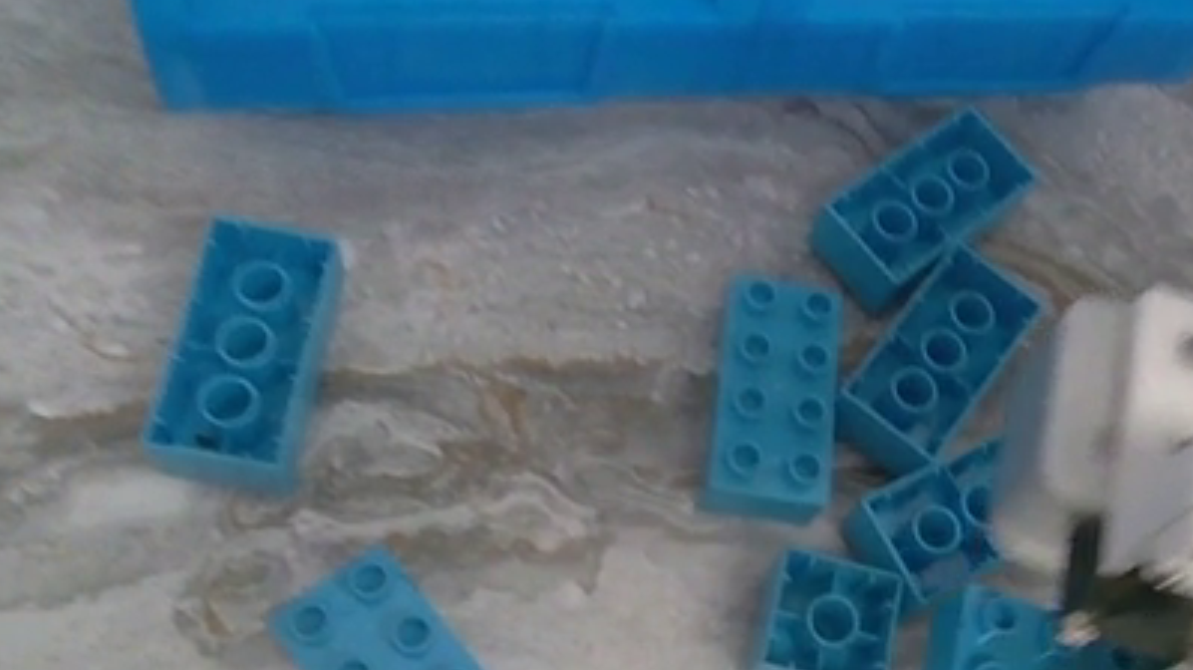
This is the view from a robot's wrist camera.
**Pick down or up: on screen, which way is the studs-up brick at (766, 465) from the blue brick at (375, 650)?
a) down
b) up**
b) up

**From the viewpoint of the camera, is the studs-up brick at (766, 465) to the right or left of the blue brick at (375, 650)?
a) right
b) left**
a) right

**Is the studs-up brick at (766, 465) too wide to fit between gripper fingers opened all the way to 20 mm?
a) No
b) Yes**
b) Yes

